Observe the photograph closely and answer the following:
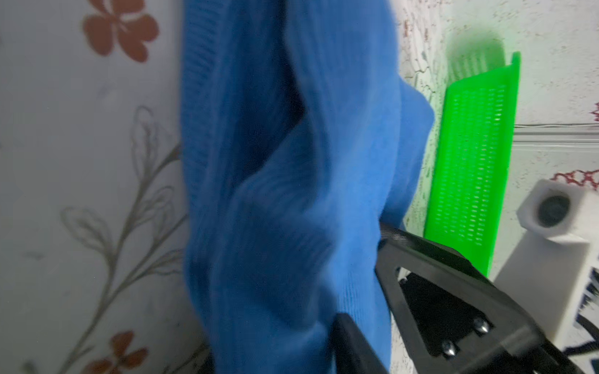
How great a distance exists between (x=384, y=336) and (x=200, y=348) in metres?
0.108

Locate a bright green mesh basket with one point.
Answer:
(473, 162)

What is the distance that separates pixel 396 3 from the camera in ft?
0.649

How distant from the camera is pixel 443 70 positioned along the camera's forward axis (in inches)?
16.12

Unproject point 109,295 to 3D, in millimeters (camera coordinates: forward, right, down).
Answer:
(59, -48, 26)

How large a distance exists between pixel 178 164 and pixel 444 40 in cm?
46.0

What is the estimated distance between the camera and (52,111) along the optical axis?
0.048 m

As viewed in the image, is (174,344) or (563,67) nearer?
(174,344)

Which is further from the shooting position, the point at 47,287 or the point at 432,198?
the point at 432,198

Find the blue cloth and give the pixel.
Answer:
(285, 198)

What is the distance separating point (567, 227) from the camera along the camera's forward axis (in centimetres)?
14.3

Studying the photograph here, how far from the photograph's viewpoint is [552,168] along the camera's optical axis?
588 mm

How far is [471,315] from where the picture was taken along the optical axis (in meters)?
0.134

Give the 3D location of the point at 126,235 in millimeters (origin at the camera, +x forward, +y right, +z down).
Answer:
(61, -44, 12)

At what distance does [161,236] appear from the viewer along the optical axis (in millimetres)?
68

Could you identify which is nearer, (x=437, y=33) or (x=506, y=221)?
(x=437, y=33)

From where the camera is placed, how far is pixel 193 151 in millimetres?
70

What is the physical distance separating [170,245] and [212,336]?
2.7 centimetres
